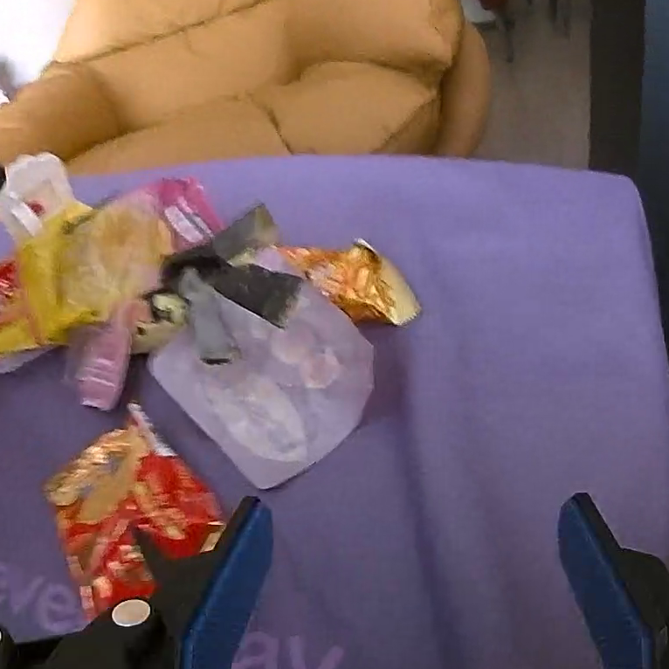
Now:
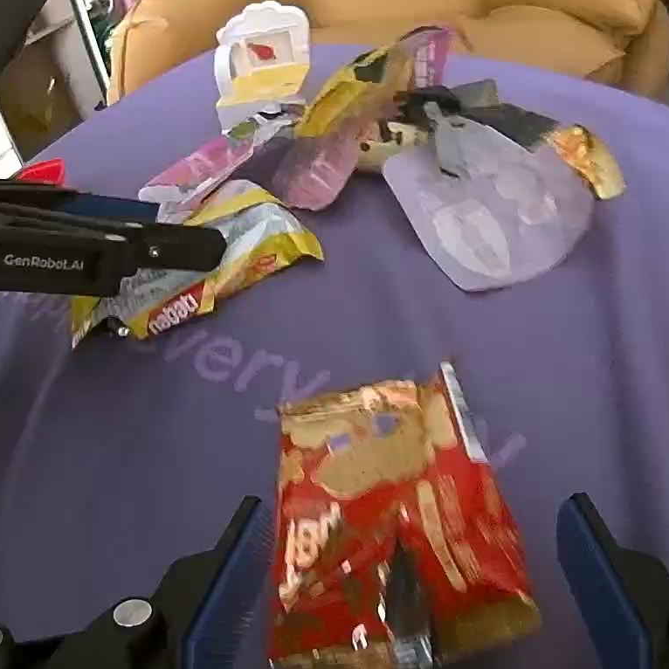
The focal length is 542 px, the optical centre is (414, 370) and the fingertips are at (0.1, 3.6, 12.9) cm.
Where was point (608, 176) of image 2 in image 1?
[400, 296]
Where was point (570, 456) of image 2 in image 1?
[388, 664]
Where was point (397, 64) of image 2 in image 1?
[147, 231]
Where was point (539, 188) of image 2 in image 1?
[317, 345]
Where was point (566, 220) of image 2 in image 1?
[353, 376]
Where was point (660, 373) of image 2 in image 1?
[479, 542]
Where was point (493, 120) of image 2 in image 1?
[239, 293]
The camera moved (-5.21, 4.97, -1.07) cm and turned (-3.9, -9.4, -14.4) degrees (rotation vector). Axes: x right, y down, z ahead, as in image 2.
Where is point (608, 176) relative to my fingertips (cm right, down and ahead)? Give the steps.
Same point in image 1: (400, 296)
Lens distortion: too large to triangulate
Estimated depth ≈ 23.3 cm
Right of the camera ≈ 9.2 cm
Down from the camera ≈ -9.2 cm
From the fingertips = (right, down, depth) - fingertips = (9.2, -9.2, 23.3) - (0.1, 3.6, 12.9) = (9.1, -12.8, 10.4) cm
Between the fingers? no
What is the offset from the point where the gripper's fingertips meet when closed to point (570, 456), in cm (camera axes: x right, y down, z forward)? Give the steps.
Same point in image 1: (388, 664)
Lens distortion: too large to triangulate
Estimated depth ≈ 16.2 cm
Right of the camera ≈ 4.9 cm
Down from the camera ≈ 2.7 cm
From the fingertips = (right, down, depth) - fingertips = (4.9, 2.7, 16.2) - (0.1, 3.6, 12.9) = (4.8, -0.9, 3.3) cm
Between the fingers? no
